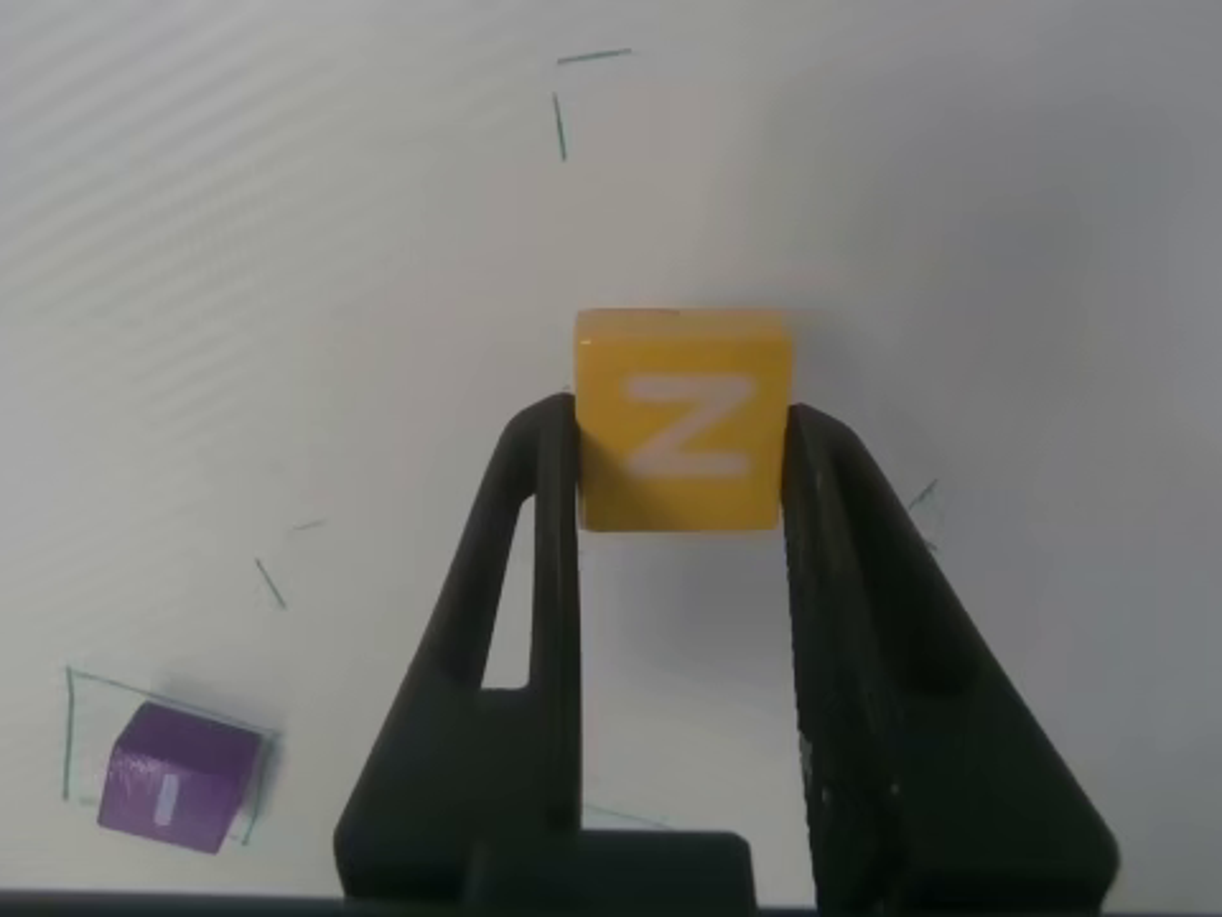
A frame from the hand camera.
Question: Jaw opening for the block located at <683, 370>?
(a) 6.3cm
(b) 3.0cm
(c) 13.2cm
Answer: (b) 3.0cm

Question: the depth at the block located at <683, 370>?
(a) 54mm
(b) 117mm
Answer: (b) 117mm

